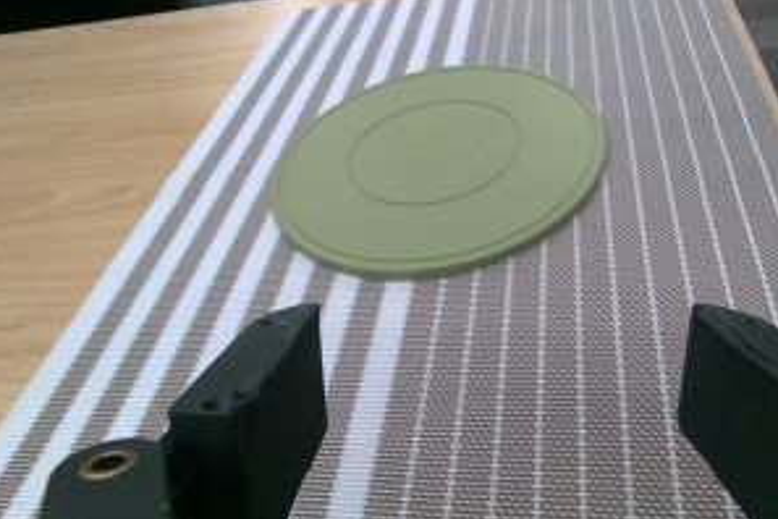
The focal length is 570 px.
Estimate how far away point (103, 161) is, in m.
0.333
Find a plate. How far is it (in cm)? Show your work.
Pixel: (436, 171)
Edges: (276, 173), (598, 173)
Size in pixels = 598 - 276 = 322 px
Actual size ≈ 15.5 cm
Depth = focal length · actual size / size in pixels = 570 · 15.5 / 322 = 27.4 cm
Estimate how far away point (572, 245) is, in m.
0.223
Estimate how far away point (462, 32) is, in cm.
35.9
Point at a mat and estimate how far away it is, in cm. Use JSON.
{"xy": [519, 412], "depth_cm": 18.0}
